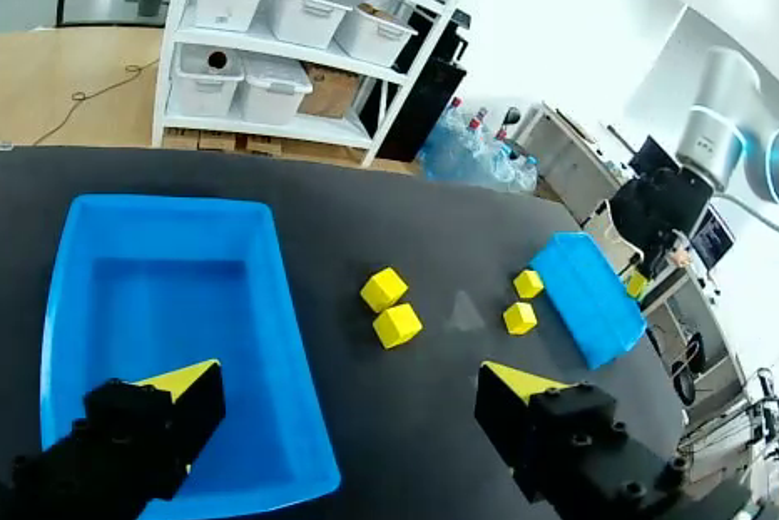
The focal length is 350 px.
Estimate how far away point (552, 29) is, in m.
2.028
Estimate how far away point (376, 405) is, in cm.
28.4
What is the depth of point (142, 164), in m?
0.356
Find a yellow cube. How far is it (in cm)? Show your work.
Location: (397, 323)
Opposite edges: (379, 334), (415, 316)
Span in the image = √((415 - 379)² + (334 - 316)²) = 40 px
True span ≈ 3.8 cm
Distance from the camera = focal length × true span / span in the image = 350 × 3.8 / 40 = 33.2 cm
